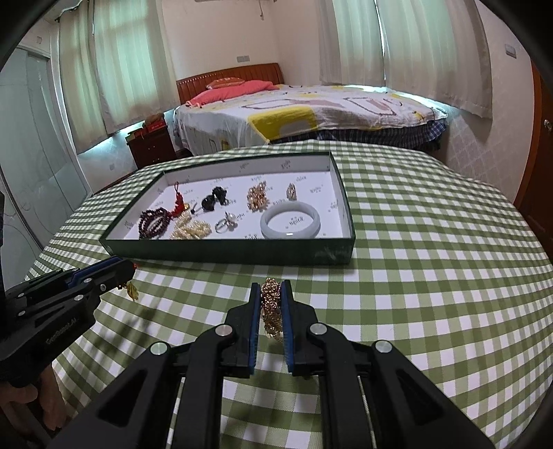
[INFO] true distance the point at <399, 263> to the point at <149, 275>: 27.2cm
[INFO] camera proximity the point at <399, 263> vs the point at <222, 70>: The point at <399, 263>
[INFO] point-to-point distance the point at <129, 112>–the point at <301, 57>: 203.5cm
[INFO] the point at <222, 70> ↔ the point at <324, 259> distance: 271.9cm
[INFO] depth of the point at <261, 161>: 34.3cm
